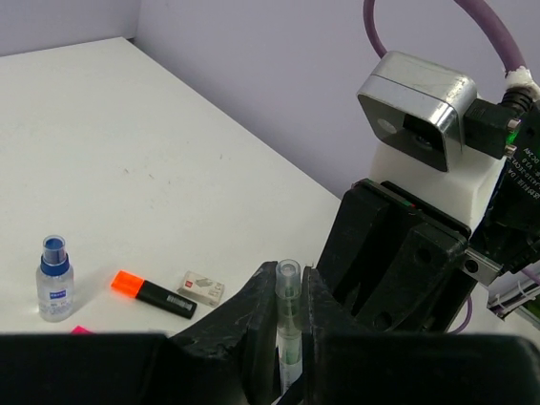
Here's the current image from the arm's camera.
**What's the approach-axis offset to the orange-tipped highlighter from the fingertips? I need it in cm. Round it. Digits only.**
16

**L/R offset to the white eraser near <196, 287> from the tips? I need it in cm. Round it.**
left 14

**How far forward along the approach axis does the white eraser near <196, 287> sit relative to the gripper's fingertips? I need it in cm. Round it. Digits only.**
18

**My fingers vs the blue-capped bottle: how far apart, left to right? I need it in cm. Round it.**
left 23

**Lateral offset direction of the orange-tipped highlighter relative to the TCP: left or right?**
left

